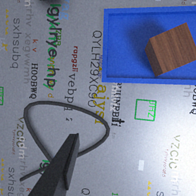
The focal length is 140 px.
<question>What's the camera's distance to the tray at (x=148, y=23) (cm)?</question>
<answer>20.6 centimetres</answer>
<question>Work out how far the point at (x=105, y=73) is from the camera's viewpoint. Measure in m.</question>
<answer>0.217 metres</answer>
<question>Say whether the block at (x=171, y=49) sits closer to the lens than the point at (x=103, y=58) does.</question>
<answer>yes</answer>
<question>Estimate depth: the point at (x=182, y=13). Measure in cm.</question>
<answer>19.2 centimetres</answer>
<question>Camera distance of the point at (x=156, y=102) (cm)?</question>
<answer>21.3 centimetres</answer>
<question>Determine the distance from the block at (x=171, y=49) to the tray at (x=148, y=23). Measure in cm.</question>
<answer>7.4 centimetres</answer>
